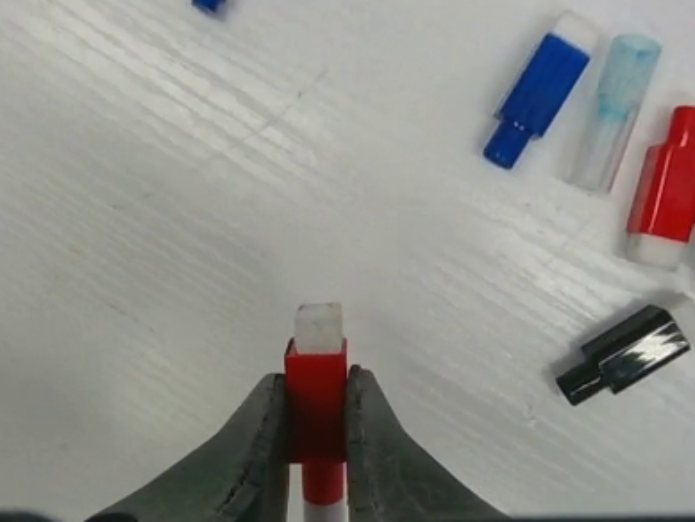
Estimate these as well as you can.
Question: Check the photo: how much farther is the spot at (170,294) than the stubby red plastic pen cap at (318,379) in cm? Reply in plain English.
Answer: Close to 6.0 cm.

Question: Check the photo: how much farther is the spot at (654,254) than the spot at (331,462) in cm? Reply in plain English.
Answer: Close to 4.1 cm.

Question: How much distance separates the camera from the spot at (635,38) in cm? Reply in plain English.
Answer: I'd estimate 18.0 cm.

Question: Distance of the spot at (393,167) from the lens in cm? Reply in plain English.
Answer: It's roughly 19.1 cm from the lens.

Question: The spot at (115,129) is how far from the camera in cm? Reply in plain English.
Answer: Close to 19.3 cm.

